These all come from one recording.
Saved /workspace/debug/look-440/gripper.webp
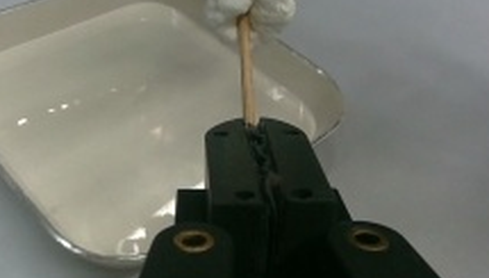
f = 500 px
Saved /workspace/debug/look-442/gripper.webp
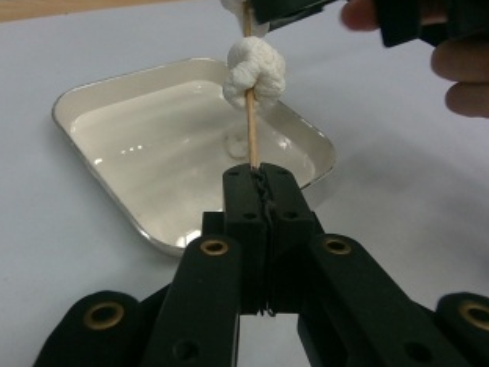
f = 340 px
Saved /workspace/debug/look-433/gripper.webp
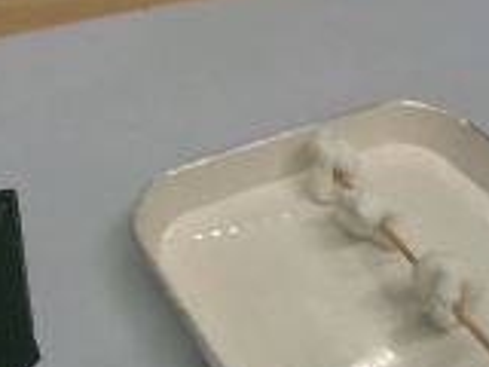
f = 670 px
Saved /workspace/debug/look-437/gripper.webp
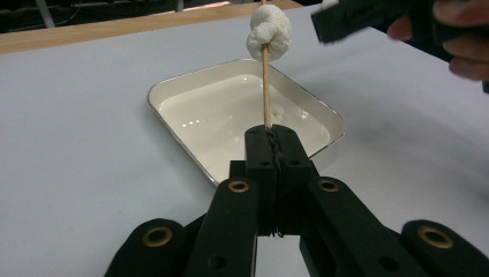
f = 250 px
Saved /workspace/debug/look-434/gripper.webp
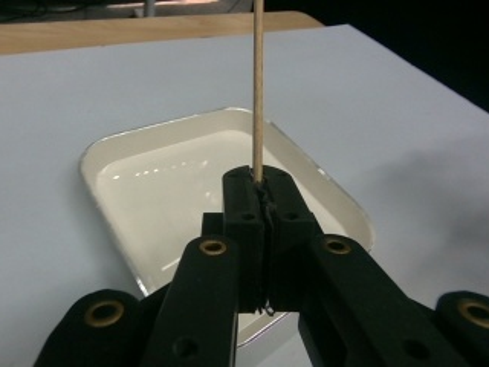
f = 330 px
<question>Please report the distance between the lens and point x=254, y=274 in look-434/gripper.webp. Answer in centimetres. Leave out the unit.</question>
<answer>7.7</answer>
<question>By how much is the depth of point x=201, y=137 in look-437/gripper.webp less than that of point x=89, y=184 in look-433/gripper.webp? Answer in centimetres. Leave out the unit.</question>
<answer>3.6</answer>
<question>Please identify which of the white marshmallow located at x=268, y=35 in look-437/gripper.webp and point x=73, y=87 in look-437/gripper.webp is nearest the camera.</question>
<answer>white marshmallow located at x=268, y=35 in look-437/gripper.webp</answer>
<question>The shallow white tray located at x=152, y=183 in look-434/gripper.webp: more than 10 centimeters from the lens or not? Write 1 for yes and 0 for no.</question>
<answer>1</answer>
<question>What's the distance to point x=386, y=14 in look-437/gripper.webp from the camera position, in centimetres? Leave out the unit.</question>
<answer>16.1</answer>
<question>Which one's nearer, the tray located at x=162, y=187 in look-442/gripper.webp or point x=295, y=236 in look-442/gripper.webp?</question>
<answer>point x=295, y=236 in look-442/gripper.webp</answer>
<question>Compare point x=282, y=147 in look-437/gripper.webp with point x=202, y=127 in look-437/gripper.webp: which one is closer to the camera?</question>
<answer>point x=282, y=147 in look-437/gripper.webp</answer>
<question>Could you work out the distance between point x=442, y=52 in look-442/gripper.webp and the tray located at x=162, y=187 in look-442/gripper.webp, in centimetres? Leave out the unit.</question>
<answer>16.4</answer>
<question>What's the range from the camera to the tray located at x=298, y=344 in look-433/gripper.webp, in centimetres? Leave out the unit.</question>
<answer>21.0</answer>
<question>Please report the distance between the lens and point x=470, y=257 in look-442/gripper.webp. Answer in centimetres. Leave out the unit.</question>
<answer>22.9</answer>
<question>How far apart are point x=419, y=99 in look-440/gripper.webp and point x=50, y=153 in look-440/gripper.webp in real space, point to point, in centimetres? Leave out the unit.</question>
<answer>19.6</answer>
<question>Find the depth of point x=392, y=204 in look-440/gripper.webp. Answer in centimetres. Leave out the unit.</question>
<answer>22.4</answer>
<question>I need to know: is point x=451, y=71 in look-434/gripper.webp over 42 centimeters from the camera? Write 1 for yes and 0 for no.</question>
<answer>1</answer>
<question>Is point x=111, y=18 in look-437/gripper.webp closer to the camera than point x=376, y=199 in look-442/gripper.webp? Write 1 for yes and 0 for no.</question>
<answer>0</answer>
